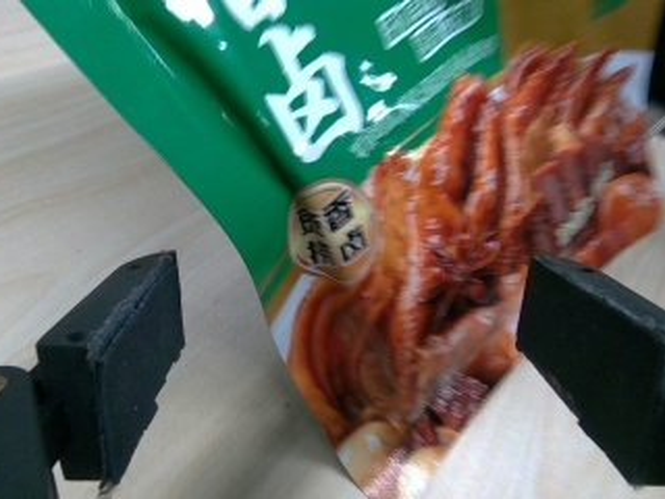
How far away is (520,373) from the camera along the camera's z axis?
17.6cm

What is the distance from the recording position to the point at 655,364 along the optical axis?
6.7cm

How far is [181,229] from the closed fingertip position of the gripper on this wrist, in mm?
86

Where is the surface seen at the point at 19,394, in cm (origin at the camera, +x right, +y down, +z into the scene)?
(-4.2, 1.9, 5.7)

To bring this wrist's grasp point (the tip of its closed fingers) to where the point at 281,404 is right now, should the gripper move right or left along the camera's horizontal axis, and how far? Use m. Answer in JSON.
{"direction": "left", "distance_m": 0.021}

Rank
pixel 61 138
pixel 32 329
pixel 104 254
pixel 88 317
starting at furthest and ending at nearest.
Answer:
1. pixel 61 138
2. pixel 104 254
3. pixel 32 329
4. pixel 88 317

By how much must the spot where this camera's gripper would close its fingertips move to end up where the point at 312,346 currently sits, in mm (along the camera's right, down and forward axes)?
(-10, 19, 4)

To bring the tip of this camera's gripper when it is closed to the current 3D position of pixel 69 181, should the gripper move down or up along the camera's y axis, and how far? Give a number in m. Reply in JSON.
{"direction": "up", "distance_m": 0.033}

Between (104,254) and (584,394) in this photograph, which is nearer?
(584,394)

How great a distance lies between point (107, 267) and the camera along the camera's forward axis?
0.498 feet

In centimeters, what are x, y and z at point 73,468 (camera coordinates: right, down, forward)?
(-4.0, 3.4, 6.6)

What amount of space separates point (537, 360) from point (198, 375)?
0.318 ft

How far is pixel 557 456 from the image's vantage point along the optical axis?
15.9 cm

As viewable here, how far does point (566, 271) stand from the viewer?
0.286ft

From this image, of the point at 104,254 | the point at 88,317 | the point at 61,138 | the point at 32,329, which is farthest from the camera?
the point at 61,138

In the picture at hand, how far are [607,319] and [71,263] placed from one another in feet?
0.502

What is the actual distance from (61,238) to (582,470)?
0.199m

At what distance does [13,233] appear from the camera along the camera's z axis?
0.488ft

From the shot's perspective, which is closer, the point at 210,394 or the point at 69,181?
the point at 210,394

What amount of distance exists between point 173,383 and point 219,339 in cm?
2.0

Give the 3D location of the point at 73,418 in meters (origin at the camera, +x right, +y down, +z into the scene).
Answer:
(-0.038, 0.025, 0.064)

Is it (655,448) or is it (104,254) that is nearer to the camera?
(655,448)

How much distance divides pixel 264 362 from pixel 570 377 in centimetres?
9.3

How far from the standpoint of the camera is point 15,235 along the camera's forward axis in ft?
0.486

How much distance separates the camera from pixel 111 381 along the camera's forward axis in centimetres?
6.5

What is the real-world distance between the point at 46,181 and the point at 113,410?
134 millimetres

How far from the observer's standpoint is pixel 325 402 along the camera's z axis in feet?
0.408
